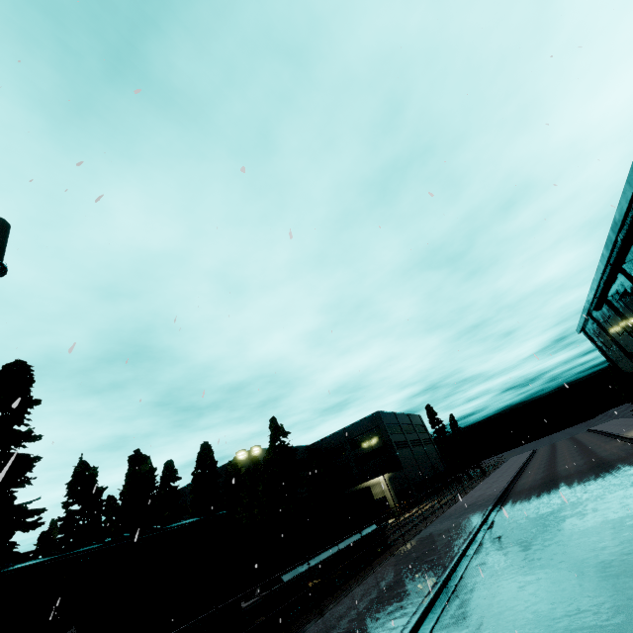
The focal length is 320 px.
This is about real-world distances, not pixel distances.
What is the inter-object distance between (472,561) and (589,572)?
6.06 metres

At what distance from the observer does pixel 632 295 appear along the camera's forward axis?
34406 mm

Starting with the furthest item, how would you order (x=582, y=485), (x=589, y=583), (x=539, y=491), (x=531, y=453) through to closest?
(x=531, y=453) → (x=539, y=491) → (x=582, y=485) → (x=589, y=583)

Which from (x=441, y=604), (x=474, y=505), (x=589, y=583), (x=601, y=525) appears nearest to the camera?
(x=589, y=583)

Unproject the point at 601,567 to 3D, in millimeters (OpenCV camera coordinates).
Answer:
(8170, 7179, 9062)

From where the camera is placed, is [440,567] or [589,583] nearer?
[589,583]

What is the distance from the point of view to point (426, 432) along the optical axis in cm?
7319

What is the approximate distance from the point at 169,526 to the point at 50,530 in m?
34.4

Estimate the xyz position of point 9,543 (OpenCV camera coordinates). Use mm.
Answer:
(-15366, 11357, 15836)

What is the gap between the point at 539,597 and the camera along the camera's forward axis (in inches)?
344

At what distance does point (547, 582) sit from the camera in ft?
31.0

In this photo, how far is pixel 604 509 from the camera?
13836 mm

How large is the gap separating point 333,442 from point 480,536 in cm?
4492

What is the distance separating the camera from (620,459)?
926 inches

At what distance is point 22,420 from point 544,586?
86.4 feet

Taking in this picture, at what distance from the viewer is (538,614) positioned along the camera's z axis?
26.1ft

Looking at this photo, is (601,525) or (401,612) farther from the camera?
(601,525)

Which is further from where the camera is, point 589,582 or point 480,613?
point 480,613

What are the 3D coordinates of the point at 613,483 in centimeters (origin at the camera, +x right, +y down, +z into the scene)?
(1658, 930, 1766)

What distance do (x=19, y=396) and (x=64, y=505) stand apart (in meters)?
26.0

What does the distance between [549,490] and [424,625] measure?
1892 centimetres

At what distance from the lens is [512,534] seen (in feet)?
50.8

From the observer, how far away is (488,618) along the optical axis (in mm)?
8703
